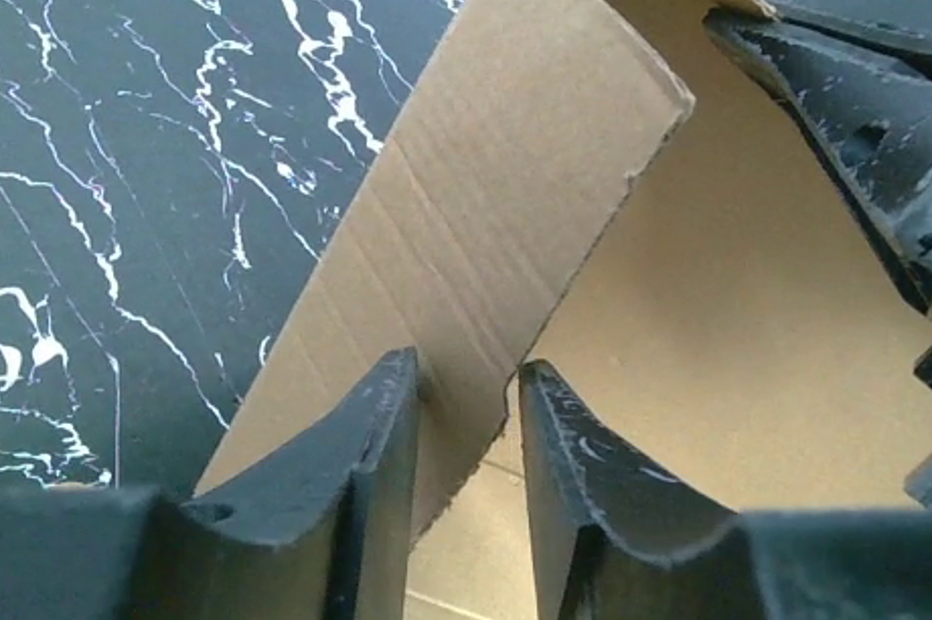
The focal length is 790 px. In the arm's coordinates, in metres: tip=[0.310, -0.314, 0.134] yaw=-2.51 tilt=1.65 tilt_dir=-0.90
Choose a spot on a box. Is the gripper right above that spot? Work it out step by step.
Box: at (590, 197)
Where the gripper would land: (473, 377)
Error right in the image ≈ -0.003 m
Error up in the image ≈ 0.005 m
Image right, in the arm's axes = (cos(yaw), sin(yaw)) = (cos(-2.51), sin(-2.51)) = (-0.807, -0.590)
Image up, in the arm's axes = (-sin(yaw), cos(yaw)) = (0.590, -0.807)
Move = error right × image right + error up × image up = -0.003 × (-0.807, -0.590) + 0.005 × (0.590, -0.807) = (0.005, -0.002) m
Goal = tip + move = (0.310, -0.314) + (0.005, -0.002) = (0.315, -0.316) m
Distance to move = √(0.005² + (-0.002)²) = 0.005 m
Lined up (within 0.02 m)? 0.005 < 0.02, so yes
